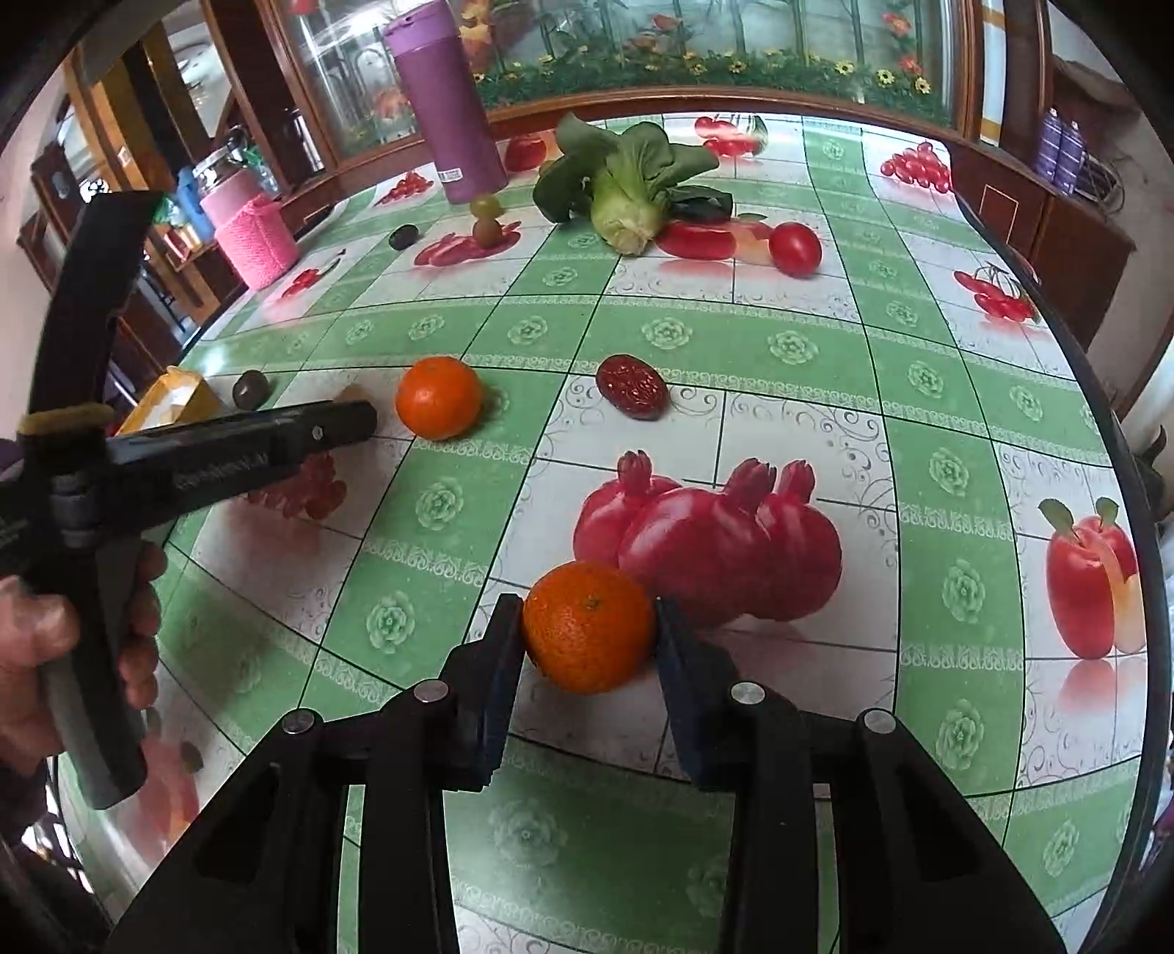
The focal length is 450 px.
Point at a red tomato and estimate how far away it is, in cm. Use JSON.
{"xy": [797, 253], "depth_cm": 19.4}
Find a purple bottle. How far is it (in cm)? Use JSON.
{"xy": [446, 133], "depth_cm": 29.9}
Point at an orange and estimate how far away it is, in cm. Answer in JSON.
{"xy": [588, 624], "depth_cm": 10.1}
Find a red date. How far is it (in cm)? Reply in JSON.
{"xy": [629, 382], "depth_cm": 16.2}
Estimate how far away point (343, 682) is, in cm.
13.2
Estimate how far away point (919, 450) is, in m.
0.140
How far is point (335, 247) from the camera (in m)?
0.386
